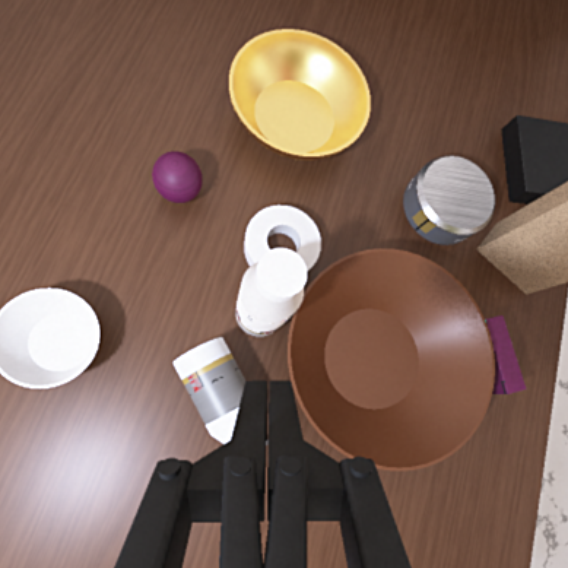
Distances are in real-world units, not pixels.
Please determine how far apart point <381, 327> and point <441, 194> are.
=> 14.1 cm
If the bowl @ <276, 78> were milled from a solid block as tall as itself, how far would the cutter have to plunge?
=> 3.2 cm
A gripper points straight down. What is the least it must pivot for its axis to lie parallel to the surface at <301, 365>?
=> 41°
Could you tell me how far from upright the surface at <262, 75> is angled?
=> 46°
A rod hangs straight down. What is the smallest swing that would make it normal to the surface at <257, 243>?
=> 0°
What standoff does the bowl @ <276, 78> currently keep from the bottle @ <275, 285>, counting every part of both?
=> 12.1 cm
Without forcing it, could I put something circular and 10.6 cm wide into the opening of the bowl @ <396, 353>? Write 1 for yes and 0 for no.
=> 1
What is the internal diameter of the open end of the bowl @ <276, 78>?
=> 13.1 cm
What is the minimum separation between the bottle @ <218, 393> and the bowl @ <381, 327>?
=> 3.3 cm
